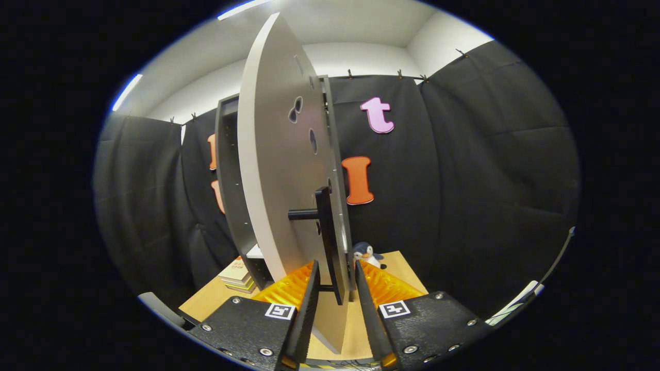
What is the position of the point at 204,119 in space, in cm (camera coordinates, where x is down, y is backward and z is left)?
(-62.3, -85.6, 97.4)

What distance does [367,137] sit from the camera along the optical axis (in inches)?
36.60

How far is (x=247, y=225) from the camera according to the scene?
0.54m

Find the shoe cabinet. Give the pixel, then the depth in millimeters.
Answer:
(227, 180), 453 millimeters

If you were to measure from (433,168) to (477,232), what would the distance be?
1.861 ft

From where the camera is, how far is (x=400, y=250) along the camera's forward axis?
3.303ft

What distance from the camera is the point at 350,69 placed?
2.880ft

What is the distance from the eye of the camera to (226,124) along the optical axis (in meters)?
0.43

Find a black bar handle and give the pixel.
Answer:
(326, 227)

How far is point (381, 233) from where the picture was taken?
3.265 feet

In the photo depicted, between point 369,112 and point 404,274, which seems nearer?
point 404,274

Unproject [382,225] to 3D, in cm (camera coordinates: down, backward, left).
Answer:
(23.7, -99.0, -28.8)

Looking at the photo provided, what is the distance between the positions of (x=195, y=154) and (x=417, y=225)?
1653mm

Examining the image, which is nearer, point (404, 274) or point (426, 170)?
point (404, 274)

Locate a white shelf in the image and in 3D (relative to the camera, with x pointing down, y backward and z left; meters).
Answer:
(255,251), at (0.235, -0.502, 0.274)

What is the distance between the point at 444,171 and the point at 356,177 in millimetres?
617

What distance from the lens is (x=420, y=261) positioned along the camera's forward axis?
101.5 centimetres

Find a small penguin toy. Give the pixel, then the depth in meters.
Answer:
(366,253), 0.721 meters

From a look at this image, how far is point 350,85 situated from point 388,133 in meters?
0.45

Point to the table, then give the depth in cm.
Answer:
[397, 268], 68.7 cm

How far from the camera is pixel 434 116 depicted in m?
0.93

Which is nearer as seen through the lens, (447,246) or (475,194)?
(475,194)
